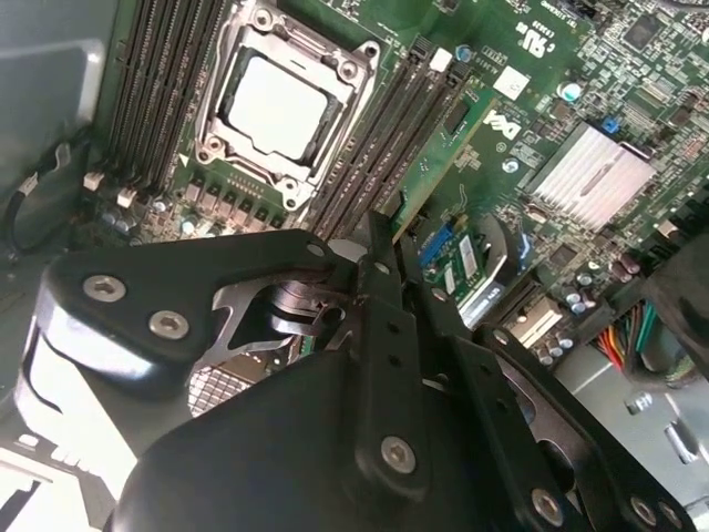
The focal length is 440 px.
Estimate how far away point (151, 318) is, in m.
0.074
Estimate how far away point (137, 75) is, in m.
0.229
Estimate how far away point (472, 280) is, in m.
0.198
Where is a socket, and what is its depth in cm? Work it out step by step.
Location: (276, 105)
Opposite edges: (244, 174), (314, 29)
Apparent size = sqrt((314 - 244)^2 + (174 - 29)^2) = 161 px
Real size ≈ 8.4 cm
Distance from the camera = focal length * real size / apparent size = 440 * 8.4 / 161 = 23.0 cm
